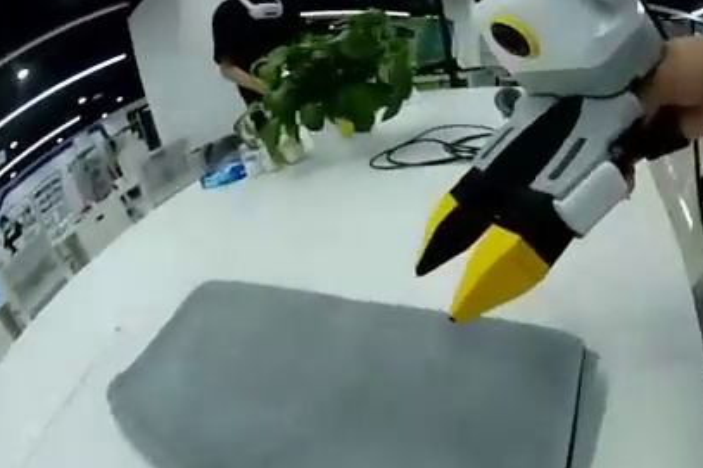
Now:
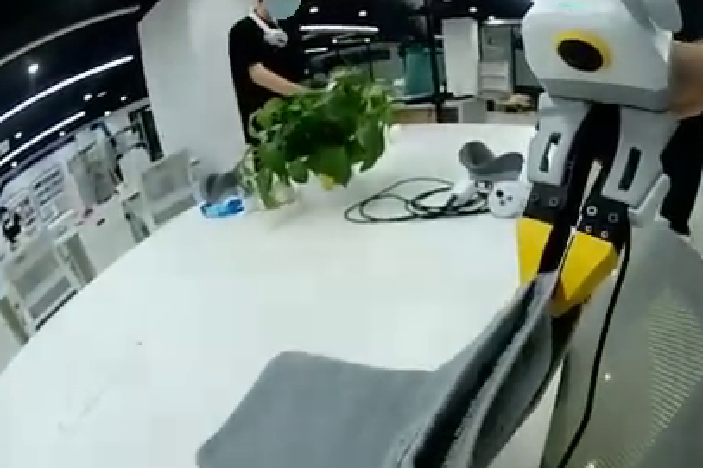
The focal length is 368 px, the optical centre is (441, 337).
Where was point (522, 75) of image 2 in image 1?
hidden
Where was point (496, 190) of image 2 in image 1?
hidden
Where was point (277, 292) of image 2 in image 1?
[292, 247]
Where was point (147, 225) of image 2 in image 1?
[147, 212]
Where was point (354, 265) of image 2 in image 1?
[391, 208]
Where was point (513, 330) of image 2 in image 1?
moved
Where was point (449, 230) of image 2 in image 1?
hidden
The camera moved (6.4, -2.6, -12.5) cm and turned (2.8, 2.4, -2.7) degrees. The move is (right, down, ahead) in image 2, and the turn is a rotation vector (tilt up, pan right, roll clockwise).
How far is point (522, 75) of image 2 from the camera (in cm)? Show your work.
Match in image 1: hidden, so can't triangulate
Depth by eye ≈ 510.1 cm
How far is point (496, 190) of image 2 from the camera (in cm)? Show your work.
Match in image 1: hidden, so can't triangulate
Depth by eye ≈ 65.8 cm
